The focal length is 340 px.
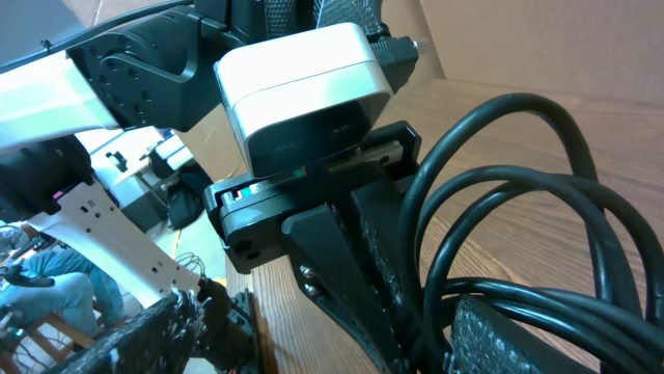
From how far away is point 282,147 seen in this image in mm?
97

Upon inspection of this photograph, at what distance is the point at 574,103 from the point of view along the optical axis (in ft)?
2.089

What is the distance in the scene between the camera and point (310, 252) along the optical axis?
12.8 centimetres

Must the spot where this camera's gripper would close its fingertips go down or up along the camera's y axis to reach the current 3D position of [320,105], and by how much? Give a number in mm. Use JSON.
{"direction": "up", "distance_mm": 54}

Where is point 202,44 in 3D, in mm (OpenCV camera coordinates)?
(-71, -79, 189)

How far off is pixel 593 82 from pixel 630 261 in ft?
1.275

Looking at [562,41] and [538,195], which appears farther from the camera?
[562,41]

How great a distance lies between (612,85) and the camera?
0.579 m

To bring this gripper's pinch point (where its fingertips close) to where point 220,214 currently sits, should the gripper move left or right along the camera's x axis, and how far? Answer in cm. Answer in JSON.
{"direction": "left", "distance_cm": 4.4}

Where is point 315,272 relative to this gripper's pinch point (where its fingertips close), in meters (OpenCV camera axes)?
(-0.005, -0.001, 0.036)

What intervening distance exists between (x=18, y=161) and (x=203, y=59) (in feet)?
0.871

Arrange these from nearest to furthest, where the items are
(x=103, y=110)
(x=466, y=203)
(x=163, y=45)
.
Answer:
1. (x=163, y=45)
2. (x=103, y=110)
3. (x=466, y=203)

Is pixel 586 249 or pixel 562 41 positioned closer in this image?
pixel 586 249

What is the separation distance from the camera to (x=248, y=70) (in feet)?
0.273

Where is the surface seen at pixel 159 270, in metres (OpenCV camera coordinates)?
(-0.215, 0.108, 0.423)

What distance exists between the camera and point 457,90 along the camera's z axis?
0.928 m

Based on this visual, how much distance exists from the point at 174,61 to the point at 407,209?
0.538ft

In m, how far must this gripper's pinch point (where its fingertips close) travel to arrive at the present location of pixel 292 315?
0.508

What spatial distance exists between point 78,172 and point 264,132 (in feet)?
1.261

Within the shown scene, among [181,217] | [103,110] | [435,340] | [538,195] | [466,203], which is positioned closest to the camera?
[435,340]

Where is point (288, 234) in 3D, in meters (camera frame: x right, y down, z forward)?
(-0.015, 0.019, 0.130)

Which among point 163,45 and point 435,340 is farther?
point 163,45

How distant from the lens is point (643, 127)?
51.1 centimetres

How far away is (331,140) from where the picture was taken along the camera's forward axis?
108 millimetres

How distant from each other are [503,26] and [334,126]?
0.794 meters

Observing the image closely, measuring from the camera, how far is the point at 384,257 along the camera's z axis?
0.125 meters

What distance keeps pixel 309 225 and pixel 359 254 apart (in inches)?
0.91
